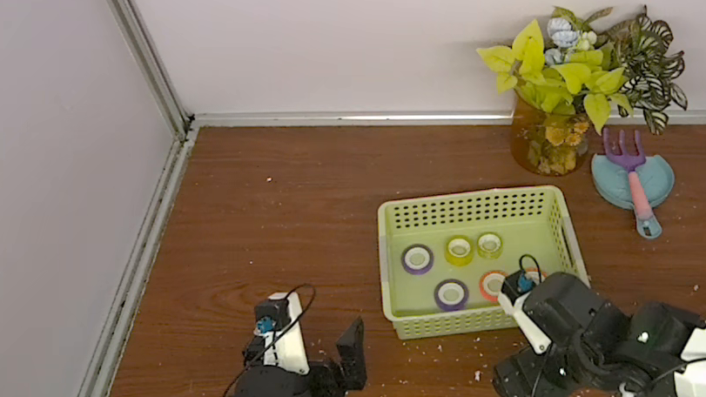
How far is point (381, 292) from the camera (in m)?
0.905
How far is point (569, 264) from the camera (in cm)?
96.2
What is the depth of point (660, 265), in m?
1.022
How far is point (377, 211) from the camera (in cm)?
99.4
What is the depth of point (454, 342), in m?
0.936
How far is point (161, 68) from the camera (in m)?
1.166
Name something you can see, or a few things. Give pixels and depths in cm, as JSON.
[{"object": "purple pink toy rake", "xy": [633, 158], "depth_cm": 116.6}, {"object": "amber vase with flowers", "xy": [564, 75], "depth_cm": 93.1}]
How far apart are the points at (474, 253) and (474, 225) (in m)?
0.048
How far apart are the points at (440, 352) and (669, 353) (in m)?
0.449
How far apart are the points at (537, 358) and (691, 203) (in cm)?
53.8
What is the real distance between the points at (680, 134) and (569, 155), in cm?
25.7
